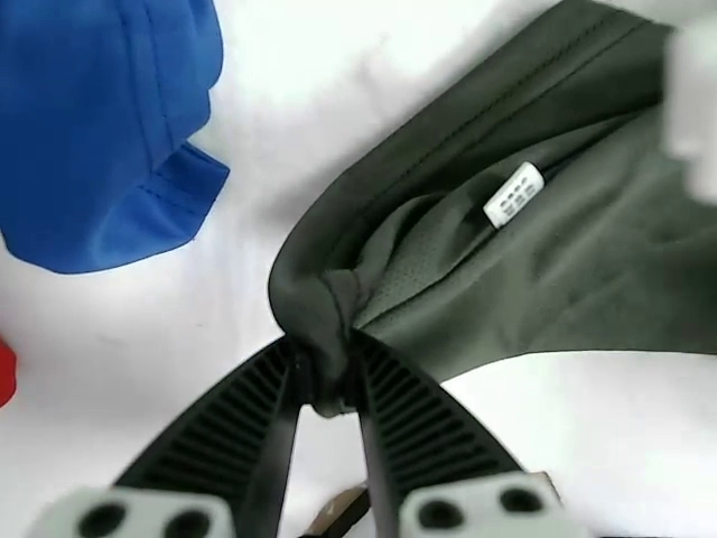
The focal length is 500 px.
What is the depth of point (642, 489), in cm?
24.3
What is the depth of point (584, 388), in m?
0.208
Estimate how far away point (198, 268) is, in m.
0.174
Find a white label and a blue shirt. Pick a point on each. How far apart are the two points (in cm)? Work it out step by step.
White label: pixel (514, 193), depth ≈ 14.9 cm
Blue shirt: pixel (91, 112), depth ≈ 12.6 cm
Difference across the image ≈ 11.3 cm
Depth difference = 14.9 - 12.6 = 2.3 cm
Straight-line distance = √(difference across the image² + depth difference²) = √(11.3² + 2.3²) = 11.5 cm
